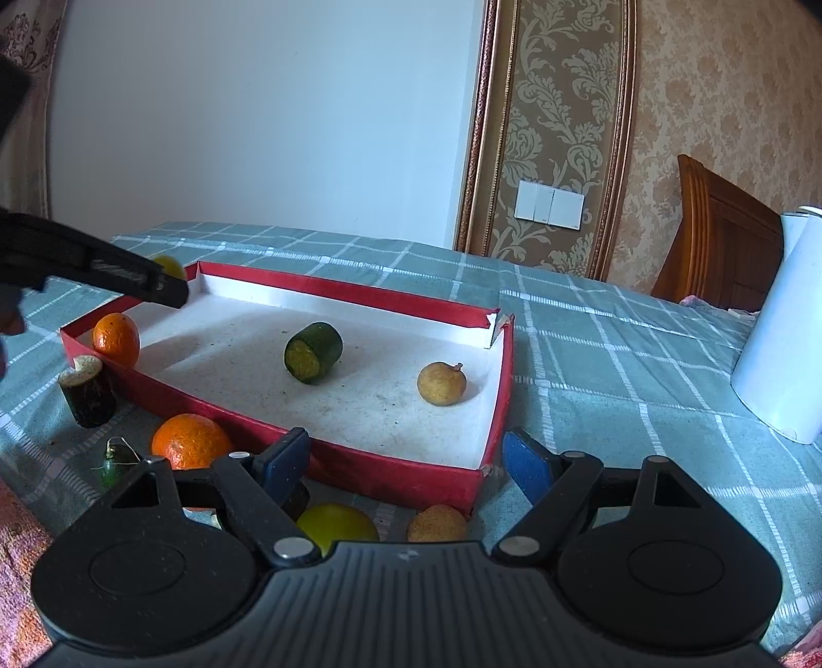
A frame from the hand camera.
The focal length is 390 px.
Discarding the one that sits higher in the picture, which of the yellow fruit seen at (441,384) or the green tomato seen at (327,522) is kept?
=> the green tomato
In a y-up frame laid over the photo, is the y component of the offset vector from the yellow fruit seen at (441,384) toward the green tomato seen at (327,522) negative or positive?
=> negative
